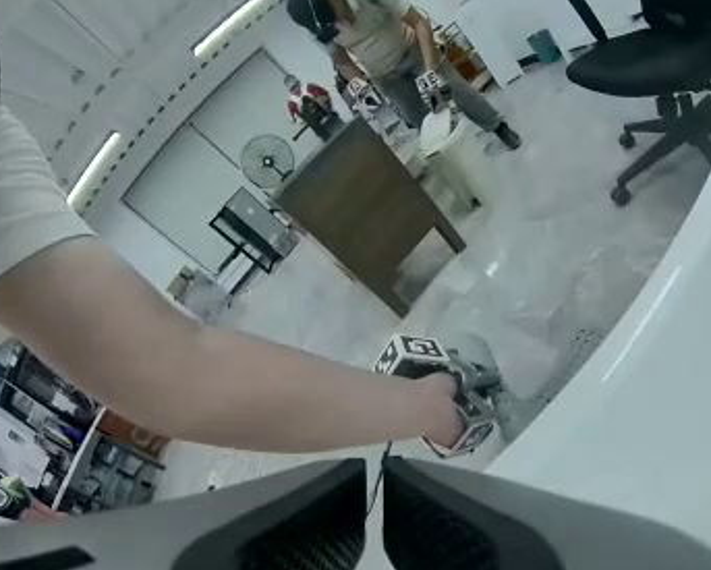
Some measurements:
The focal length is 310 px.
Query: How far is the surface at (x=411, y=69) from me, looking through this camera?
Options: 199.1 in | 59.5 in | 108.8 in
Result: 59.5 in
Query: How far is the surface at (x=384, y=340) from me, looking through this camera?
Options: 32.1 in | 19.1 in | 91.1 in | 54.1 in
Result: 54.1 in
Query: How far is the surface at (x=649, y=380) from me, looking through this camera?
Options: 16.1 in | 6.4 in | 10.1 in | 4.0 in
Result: 6.4 in
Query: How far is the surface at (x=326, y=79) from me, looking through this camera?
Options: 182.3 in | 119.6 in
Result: 182.3 in
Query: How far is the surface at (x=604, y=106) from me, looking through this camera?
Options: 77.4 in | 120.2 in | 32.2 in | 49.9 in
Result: 49.9 in
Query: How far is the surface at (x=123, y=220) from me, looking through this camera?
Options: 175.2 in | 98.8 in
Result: 175.2 in
